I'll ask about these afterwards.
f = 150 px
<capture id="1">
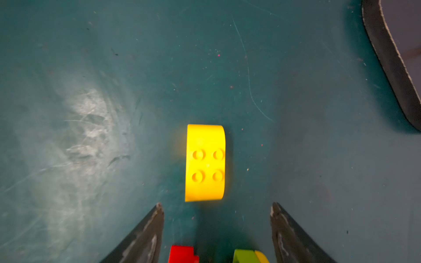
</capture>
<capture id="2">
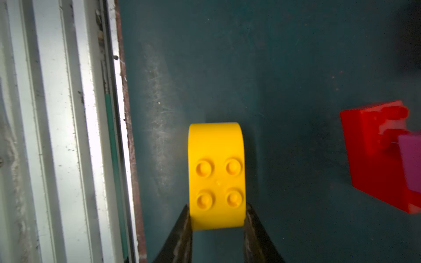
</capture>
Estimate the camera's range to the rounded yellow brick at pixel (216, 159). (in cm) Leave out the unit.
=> 8.5
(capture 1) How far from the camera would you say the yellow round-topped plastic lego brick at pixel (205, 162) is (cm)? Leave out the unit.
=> 11.7
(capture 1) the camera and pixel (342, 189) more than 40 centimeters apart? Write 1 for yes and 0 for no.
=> 0
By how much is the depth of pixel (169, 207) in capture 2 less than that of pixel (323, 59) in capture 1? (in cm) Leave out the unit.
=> 5.3
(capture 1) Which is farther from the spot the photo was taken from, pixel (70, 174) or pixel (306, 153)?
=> pixel (306, 153)
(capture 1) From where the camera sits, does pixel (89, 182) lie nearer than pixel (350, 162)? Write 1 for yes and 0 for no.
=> 1
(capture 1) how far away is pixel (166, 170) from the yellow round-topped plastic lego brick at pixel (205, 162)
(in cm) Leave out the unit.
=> 4.0
